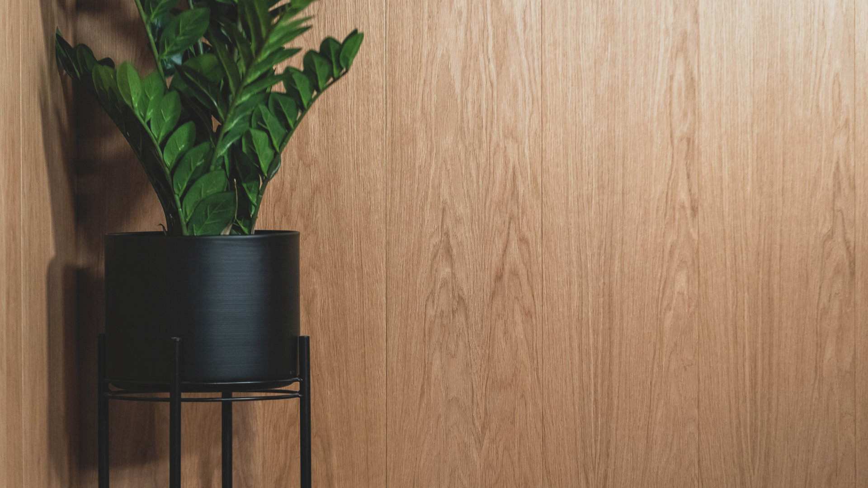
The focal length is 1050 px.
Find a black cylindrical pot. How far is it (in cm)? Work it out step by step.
Position in the image: (202, 307)
Edges: (107, 311), (298, 304)
Apparent size = √((298 − 107)² + (311 − 304)²) = 191 px
Actual size ≈ 24.3 cm
Depth = focal length × actual size ÷ apparent size = 1050 × 24.3 ÷ 191 = 133.6 cm
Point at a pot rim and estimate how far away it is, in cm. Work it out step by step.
Position in the image: (207, 237)
Edges: (105, 235), (298, 233)
Apparent size = √((298 − 105)² + (235 − 233)²) = 193 px
Actual size ≈ 26.3 cm
Depth = focal length × actual size ÷ apparent size = 1050 × 26.3 ÷ 193 = 143.1 cm
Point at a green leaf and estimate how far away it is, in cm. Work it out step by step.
Position in the image: (227, 63)
Edges: (214, 35), (237, 88)
Apparent size = √((237 − 214)² + (88 − 35)²) = 58 px
Actual size ≈ 7.3 cm
Depth = focal length × actual size ÷ apparent size = 1050 × 7.3 ÷ 58 = 132.2 cm
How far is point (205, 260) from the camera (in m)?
1.331
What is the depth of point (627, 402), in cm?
173.1
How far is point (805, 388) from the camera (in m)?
1.775
